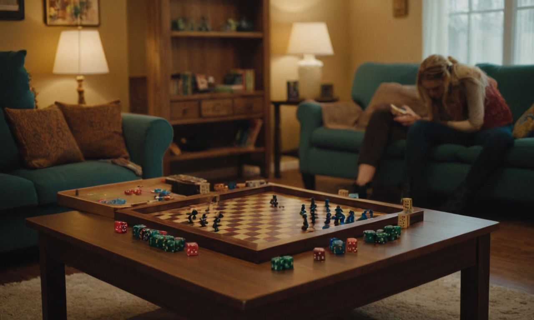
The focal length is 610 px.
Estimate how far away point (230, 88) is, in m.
4.762
